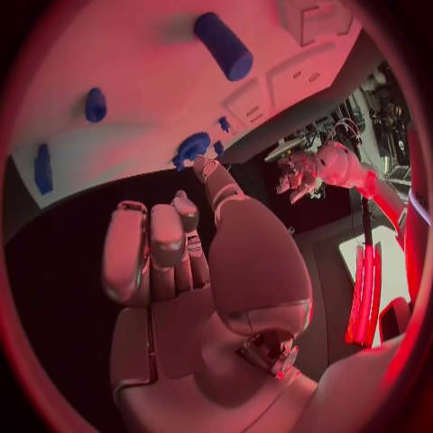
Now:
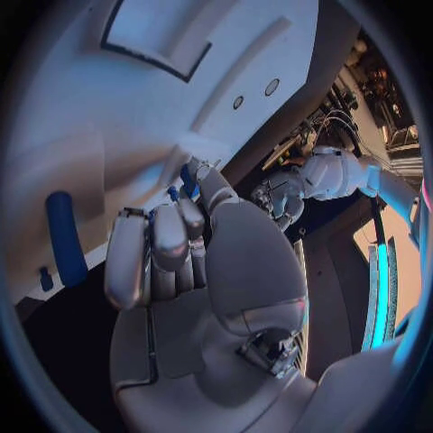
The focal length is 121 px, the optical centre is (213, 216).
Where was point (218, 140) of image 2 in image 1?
[271, 95]
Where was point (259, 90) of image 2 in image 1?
[306, 74]
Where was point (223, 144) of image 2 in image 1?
[270, 101]
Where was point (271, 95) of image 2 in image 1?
[309, 82]
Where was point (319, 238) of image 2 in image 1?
[307, 241]
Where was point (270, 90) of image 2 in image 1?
[310, 78]
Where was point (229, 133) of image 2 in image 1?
[278, 95]
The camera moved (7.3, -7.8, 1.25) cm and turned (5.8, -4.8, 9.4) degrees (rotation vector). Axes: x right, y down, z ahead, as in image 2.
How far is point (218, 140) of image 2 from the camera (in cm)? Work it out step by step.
Match in image 1: (271, 95)
Lens distortion: too large to triangulate
Depth ≈ 13.8 cm
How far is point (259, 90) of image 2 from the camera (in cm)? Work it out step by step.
Match in image 1: (306, 74)
Lens distortion: too large to triangulate
Depth ≈ 9.5 cm
